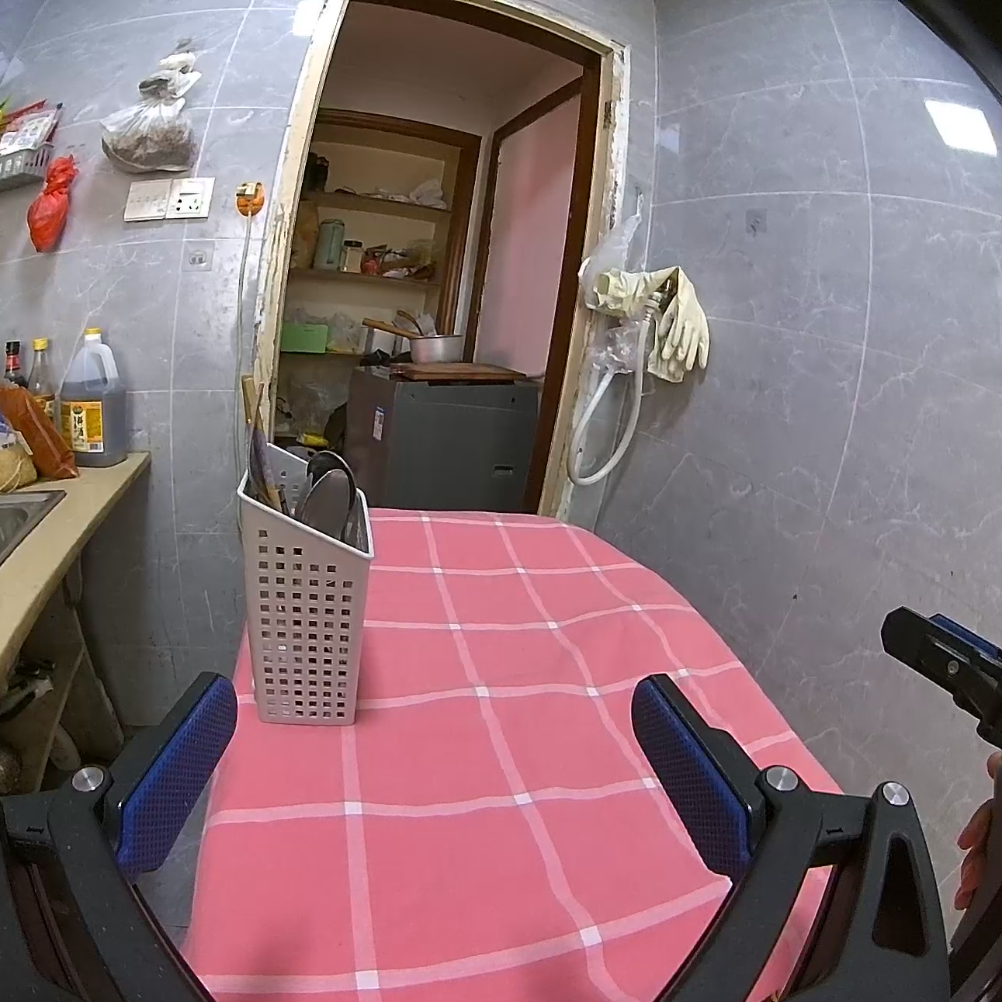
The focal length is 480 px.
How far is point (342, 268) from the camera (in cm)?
188.5
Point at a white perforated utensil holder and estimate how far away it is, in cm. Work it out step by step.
Location: (306, 583)
Edge pixels: (246, 602), (366, 594)
Apparent size = √((366 - 246)² + (602 - 594)²) = 120 px
Actual size ≈ 7.1 cm
Depth = focal length × actual size / apparent size = 480 × 7.1 / 120 = 28.4 cm
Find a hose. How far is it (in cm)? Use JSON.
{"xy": [643, 338], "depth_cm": 86.9}
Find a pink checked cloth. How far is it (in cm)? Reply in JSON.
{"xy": [483, 842], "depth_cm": 22.9}
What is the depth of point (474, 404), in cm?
140.2
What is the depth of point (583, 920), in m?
0.18
